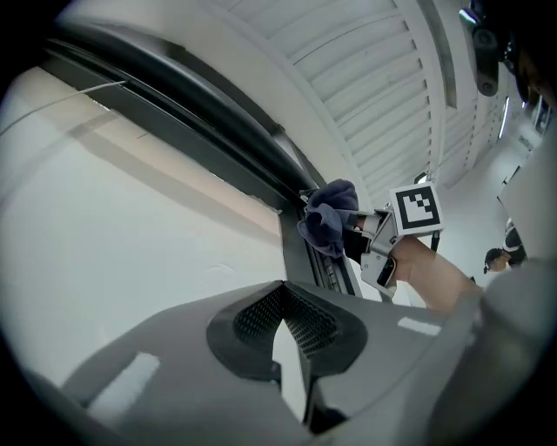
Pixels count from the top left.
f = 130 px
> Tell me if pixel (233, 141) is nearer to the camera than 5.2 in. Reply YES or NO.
NO.
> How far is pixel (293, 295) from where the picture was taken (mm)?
88 mm.
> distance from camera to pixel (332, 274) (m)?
0.201 m.
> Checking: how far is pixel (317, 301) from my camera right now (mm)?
70 mm.
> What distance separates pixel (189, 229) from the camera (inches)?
5.6 in.
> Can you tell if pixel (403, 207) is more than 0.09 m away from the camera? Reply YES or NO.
YES.
